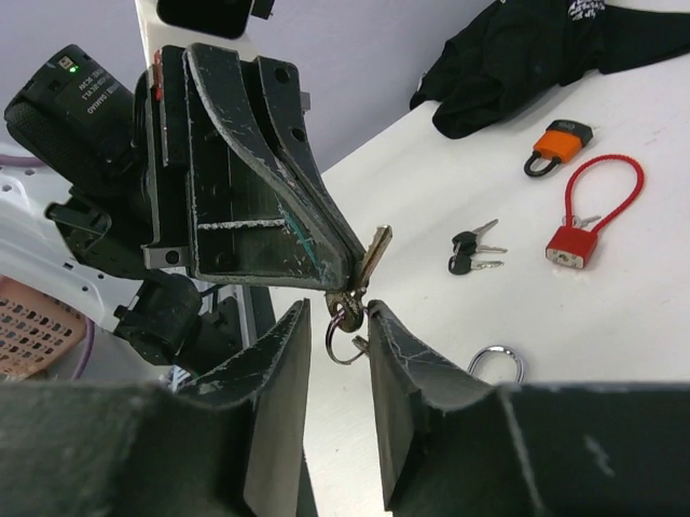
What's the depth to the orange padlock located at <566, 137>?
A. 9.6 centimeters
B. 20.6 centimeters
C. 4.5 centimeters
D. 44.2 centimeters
D. 44.2 centimeters
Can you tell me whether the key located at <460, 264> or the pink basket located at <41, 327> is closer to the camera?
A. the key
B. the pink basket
A. the key
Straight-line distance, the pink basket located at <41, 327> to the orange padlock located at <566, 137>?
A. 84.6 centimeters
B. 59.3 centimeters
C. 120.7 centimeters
A. 84.6 centimeters
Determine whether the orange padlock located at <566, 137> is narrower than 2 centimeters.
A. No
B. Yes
A. No
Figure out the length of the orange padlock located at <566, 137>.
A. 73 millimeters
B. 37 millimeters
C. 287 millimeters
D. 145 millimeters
A. 73 millimeters
